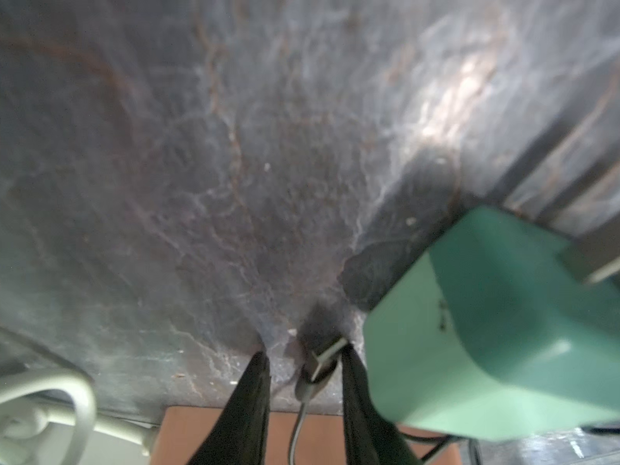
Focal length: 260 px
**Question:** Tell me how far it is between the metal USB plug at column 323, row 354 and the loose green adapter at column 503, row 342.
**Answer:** That's roughly 6 cm.

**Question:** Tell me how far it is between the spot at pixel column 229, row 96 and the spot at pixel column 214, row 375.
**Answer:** That's roughly 11 cm.

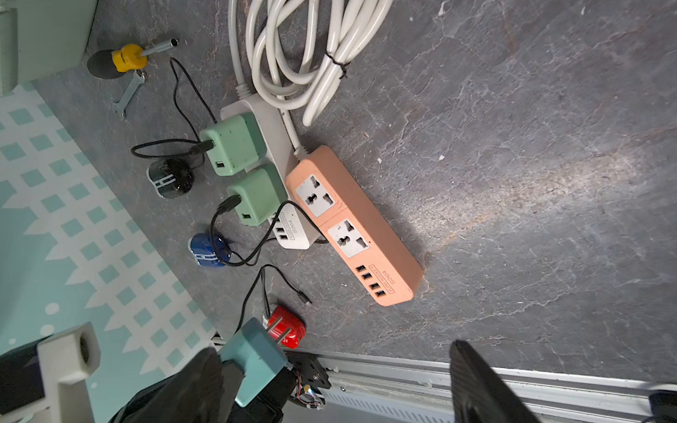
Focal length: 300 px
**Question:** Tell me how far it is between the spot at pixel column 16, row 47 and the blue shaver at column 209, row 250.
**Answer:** That's roughly 32 cm.

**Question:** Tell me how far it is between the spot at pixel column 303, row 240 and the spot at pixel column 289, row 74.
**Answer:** That's roughly 16 cm.

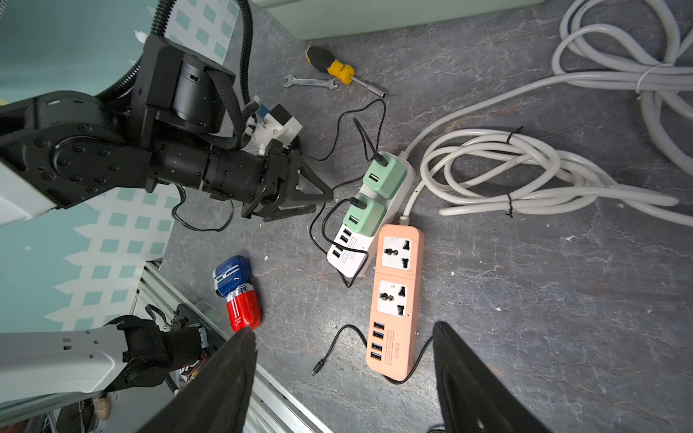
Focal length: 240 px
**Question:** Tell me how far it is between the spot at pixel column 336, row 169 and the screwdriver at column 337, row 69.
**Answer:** That's roughly 15 cm.

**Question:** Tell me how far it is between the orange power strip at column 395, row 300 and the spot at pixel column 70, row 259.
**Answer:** That's roughly 70 cm.

